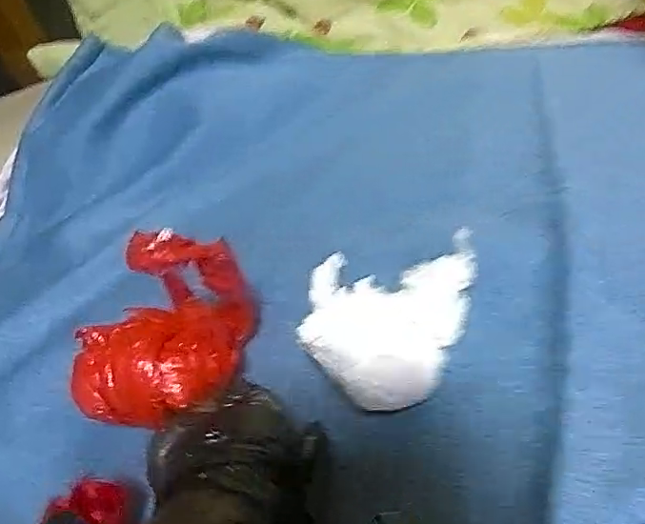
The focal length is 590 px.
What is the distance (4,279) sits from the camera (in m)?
0.428

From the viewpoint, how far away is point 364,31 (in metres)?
0.647

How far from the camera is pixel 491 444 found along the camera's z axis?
19.4cm

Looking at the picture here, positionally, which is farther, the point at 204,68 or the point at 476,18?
the point at 476,18

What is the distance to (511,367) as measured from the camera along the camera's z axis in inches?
8.55

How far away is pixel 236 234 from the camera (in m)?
0.364

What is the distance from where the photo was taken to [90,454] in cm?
25.2

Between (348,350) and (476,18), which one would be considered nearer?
(348,350)

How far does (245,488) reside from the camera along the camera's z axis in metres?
0.162

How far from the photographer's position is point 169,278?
0.800 feet

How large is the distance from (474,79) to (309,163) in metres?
0.167

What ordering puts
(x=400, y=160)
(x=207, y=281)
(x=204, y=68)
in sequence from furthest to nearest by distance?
(x=204, y=68)
(x=400, y=160)
(x=207, y=281)

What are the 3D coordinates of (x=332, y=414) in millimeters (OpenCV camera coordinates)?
(5, 61, 228)

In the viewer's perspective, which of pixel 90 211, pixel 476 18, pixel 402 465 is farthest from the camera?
pixel 476 18

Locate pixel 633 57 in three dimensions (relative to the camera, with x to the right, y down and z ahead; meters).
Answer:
(0.278, -0.189, 0.444)

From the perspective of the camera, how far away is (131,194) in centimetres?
46.0

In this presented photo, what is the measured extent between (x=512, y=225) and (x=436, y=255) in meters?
0.043

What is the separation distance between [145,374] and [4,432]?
0.120 m

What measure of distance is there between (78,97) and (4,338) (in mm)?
286

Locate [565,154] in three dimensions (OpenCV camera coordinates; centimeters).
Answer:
(14.6, -6.8, 32.7)

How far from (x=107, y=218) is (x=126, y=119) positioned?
0.121 meters

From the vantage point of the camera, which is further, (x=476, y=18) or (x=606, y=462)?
(x=476, y=18)

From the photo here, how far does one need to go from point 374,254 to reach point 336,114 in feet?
0.658
